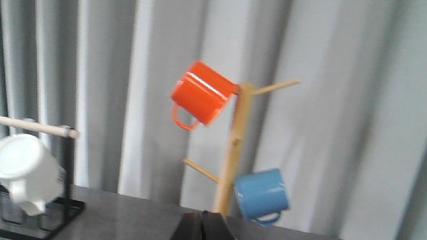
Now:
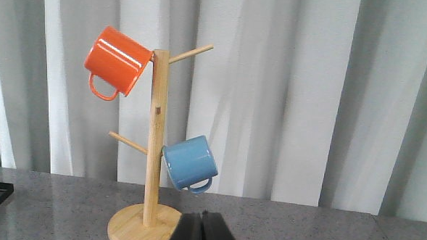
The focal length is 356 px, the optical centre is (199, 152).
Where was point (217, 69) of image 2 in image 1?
[293, 102]
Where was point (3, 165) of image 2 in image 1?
[77, 183]
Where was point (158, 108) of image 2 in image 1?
[236, 139]
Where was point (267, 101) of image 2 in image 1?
[342, 136]
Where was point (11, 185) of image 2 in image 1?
[83, 203]
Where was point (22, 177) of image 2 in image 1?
[93, 196]
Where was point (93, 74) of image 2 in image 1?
[178, 105]
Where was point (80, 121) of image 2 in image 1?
[152, 145]
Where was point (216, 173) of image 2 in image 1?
[287, 207]
